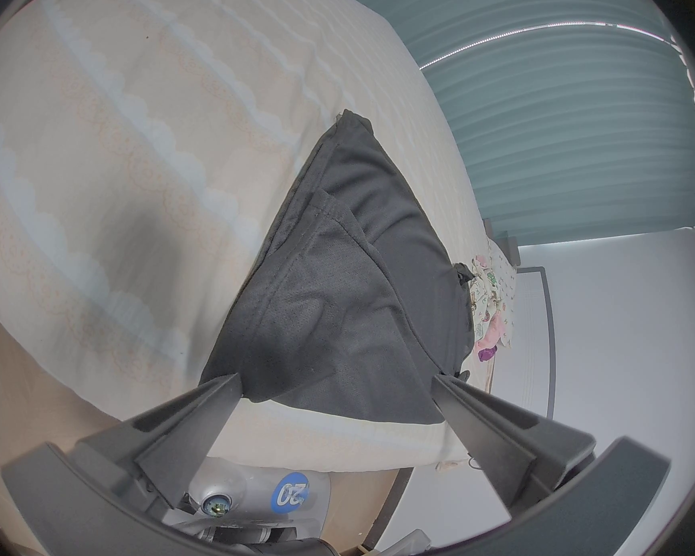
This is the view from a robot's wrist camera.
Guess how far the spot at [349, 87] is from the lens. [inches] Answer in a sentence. Relative to the camera, the spot at [349, 87] sits at a depth of 8.7 in.
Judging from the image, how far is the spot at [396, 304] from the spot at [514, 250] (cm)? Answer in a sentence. A straight line from the spot at [396, 304] to the spot at [514, 250] would be 204.1 cm long.
